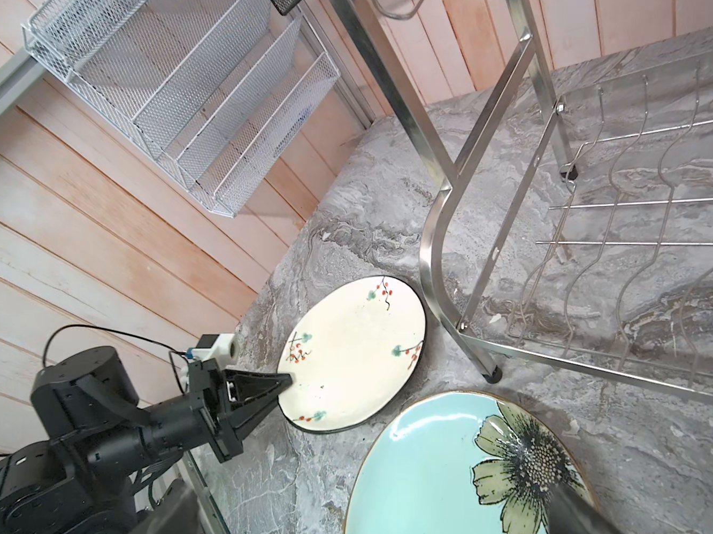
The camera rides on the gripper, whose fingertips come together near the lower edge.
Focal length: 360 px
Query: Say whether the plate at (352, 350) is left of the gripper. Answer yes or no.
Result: yes
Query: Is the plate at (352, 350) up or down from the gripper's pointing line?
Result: down
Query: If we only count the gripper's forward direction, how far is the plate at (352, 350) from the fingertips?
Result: 31.4 centimeters
